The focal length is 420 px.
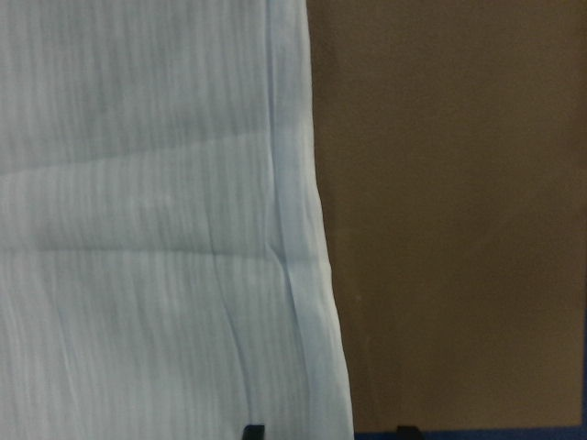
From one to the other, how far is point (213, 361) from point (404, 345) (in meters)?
0.069

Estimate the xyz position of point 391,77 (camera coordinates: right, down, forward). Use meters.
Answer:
(0.033, -0.049, 0.146)

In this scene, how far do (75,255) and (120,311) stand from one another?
0.082 ft

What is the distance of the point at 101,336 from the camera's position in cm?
15.1

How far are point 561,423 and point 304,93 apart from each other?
15.1 cm

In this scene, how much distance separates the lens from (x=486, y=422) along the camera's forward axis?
0.154m

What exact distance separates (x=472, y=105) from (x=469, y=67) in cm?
1.3

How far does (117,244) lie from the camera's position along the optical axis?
0.148 m

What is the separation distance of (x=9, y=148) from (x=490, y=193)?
168mm

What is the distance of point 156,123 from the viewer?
0.476ft

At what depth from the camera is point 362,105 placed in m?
0.146

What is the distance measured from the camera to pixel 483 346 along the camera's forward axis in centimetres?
15.2

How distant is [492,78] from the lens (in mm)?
146

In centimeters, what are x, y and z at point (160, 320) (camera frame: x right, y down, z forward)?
(-4.7, 3.6, 15.0)

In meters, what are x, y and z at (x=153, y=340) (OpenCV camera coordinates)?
(-0.050, 0.043, 0.151)

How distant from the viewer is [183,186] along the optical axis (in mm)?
146

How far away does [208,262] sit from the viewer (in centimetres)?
14.8

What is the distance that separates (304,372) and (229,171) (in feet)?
0.249
